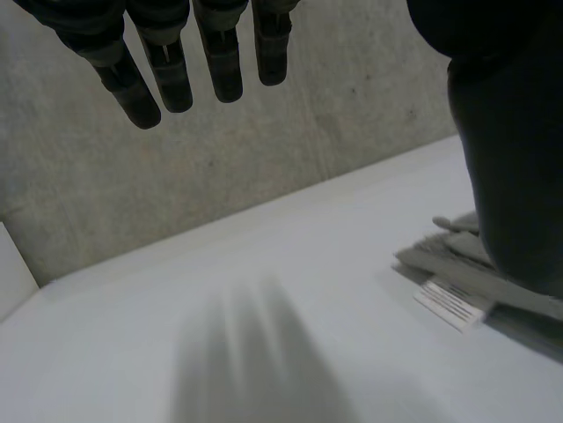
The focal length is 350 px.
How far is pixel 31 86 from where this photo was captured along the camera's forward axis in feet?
1.811

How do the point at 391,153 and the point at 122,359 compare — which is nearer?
the point at 122,359

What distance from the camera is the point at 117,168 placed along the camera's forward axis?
0.606 m

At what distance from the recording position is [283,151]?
66.6 centimetres

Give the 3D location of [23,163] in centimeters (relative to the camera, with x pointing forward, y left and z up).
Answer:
(57.2, 43.3, 8.5)

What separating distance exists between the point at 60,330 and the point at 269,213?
0.339 m

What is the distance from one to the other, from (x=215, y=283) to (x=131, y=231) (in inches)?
12.04

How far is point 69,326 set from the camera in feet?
1.345

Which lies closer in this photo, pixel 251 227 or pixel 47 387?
pixel 47 387

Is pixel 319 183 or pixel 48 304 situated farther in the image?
pixel 319 183

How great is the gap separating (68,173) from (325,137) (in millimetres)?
468

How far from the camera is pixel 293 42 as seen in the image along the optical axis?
2.064 ft

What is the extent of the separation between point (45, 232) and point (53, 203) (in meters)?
0.054

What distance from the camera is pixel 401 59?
2.244ft

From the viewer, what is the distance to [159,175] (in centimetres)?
62.4

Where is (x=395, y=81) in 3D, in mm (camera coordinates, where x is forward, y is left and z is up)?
(690, -227, 267)

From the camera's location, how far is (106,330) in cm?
37.8
